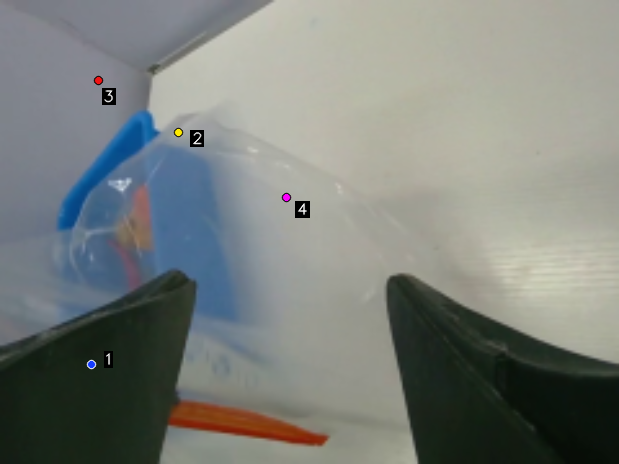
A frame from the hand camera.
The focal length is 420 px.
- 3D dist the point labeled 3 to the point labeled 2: 8.5 inches
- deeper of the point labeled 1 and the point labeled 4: the point labeled 4
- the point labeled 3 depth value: 30.2 inches
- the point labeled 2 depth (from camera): 27.9 inches
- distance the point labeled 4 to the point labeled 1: 18.1 inches
